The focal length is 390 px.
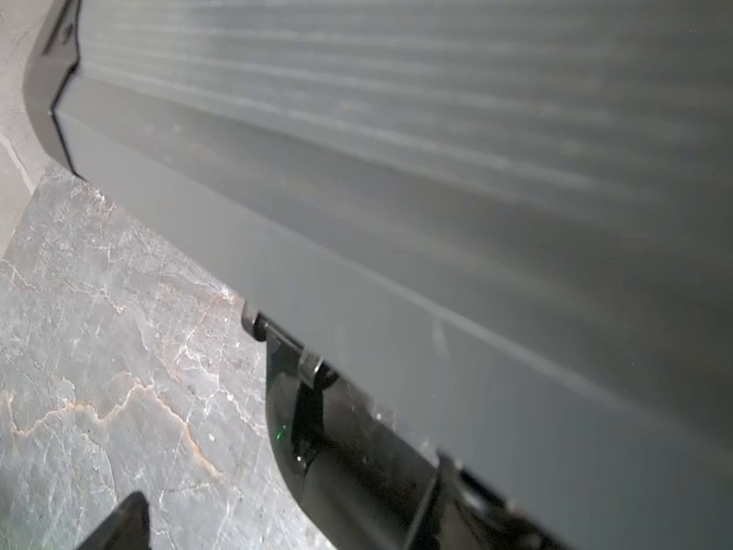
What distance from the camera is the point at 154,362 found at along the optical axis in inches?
7.75

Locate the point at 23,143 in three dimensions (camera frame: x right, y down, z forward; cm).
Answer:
(-38.0, -13.7, 38.5)

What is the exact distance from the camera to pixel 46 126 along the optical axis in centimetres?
11.6

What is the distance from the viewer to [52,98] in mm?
112

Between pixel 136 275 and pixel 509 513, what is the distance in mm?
228

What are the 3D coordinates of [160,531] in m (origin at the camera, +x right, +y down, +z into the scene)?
(-0.095, 0.110, 0.166)

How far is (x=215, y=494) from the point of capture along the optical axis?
0.158m

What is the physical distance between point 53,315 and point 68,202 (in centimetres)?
9.4

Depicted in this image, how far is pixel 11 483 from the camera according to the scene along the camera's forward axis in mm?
232

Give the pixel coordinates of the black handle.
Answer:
(327, 439)

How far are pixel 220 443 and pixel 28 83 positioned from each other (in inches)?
5.83

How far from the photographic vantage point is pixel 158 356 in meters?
0.197

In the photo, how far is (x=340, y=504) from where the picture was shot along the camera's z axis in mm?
115

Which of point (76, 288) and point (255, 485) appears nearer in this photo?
point (255, 485)

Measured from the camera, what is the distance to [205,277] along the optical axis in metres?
0.196

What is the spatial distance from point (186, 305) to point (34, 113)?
0.104m

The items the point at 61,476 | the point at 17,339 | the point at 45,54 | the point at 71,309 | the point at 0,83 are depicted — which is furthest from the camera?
the point at 0,83

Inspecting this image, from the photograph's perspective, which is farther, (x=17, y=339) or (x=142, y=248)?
(x=17, y=339)
